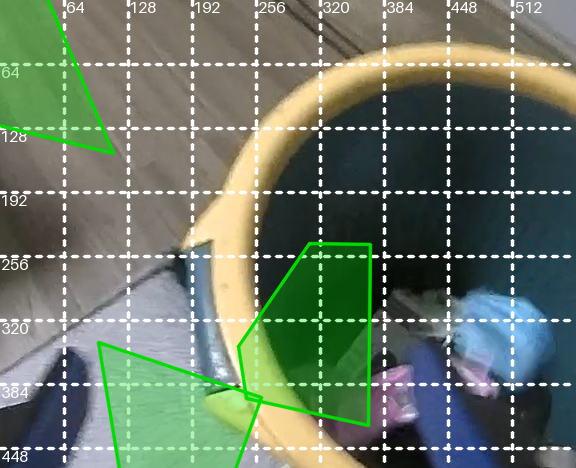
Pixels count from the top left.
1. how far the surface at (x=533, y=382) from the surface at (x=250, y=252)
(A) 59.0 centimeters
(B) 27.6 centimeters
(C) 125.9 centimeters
B
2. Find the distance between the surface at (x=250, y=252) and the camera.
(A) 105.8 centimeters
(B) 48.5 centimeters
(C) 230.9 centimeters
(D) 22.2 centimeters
D
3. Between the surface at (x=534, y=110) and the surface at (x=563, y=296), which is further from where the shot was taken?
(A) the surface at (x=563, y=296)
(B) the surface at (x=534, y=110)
A
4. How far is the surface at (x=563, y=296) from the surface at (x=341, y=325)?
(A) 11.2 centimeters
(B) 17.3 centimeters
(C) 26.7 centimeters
B
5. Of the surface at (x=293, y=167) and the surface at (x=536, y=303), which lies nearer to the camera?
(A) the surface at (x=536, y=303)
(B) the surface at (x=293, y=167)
B
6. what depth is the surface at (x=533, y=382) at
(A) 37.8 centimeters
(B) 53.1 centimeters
A
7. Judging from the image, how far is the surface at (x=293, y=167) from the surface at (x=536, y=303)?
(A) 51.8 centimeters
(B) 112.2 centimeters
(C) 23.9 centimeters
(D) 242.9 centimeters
C
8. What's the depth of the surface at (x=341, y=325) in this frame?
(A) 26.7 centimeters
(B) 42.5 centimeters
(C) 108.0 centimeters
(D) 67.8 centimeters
B
